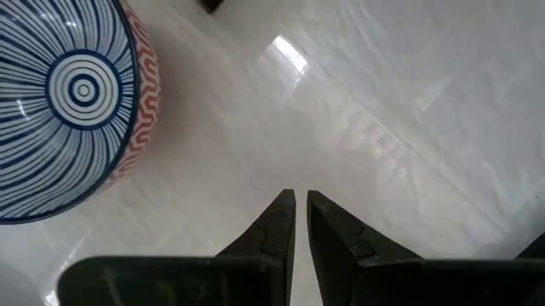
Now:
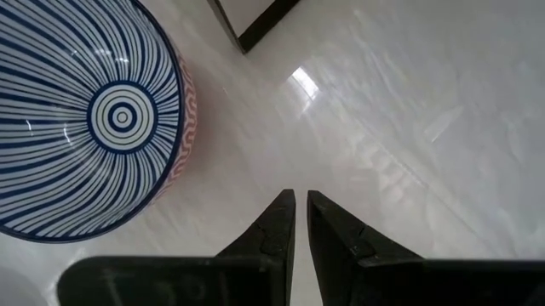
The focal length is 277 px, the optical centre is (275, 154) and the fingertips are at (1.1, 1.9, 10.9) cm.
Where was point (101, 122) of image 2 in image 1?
[61, 97]
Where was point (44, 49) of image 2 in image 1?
out of view
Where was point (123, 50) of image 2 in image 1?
[74, 15]
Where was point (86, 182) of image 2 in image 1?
[52, 161]
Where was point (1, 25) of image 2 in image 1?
out of view
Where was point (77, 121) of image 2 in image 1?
[33, 97]
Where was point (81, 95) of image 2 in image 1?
[33, 68]
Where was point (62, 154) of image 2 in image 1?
[22, 133]
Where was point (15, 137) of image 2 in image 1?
out of view
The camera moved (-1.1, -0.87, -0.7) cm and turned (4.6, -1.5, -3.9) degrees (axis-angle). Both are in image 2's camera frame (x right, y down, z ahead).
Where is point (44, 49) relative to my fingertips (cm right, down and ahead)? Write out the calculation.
Match in image 1: out of view, so can't triangulate
Depth by eye ≈ 15.6 cm
Right of the camera ≈ -13.2 cm
Down from the camera ≈ -6.0 cm
From the fingertips = (right, down, depth) - fingertips = (-13.2, -6.0, 15.6) - (1.1, 1.9, 10.9) = (-14.3, -7.9, 4.7) cm
Would the fingertips close on that exact spot? no
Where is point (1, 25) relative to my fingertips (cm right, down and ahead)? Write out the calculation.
Match in image 1: out of view, so can't triangulate
Depth by eye ≈ 13.8 cm
Right of the camera = (x - centre x) * depth / focal length = (1 - 275) * 13.8 / 277 = -13.7 cm
Down from the camera = (y - centre y) * depth / focal length = (25 - 154) * 13.8 / 277 = -6.4 cm
From the fingertips = (right, down, depth) - fingertips = (-13.7, -6.4, 13.8) - (1.1, 1.9, 10.9) = (-14.8, -8.3, 2.9) cm
Would the fingertips close on that exact spot? no
